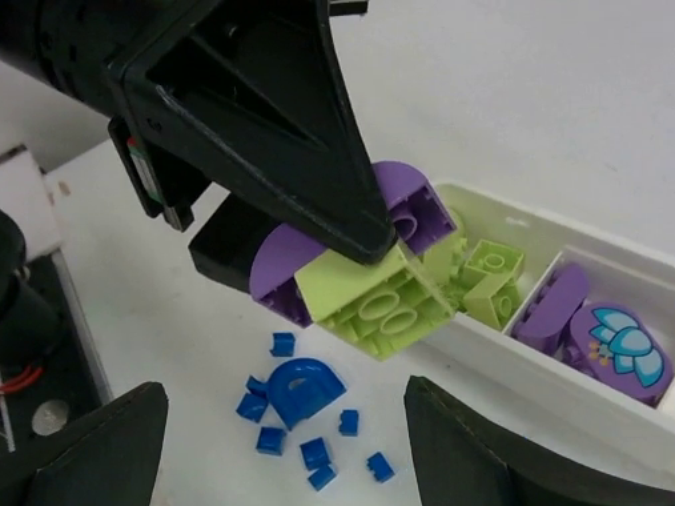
After the tiny blue brick at (x=382, y=472) and the chunky purple block at (x=610, y=345) trade places, the chunky purple block at (x=610, y=345) ends up on which side of where it started in the image, left or right?
Answer: left
Which one, the chunky purple block at (x=610, y=345) or the tiny blue brick at (x=382, y=472), is not the rightmost of the two?
Answer: the tiny blue brick
If the photo were rotated 90 degrees clockwise, which would be further left: the chunky purple block at (x=610, y=345) or the tiny blue brick at (x=382, y=472)?
Answer: the tiny blue brick
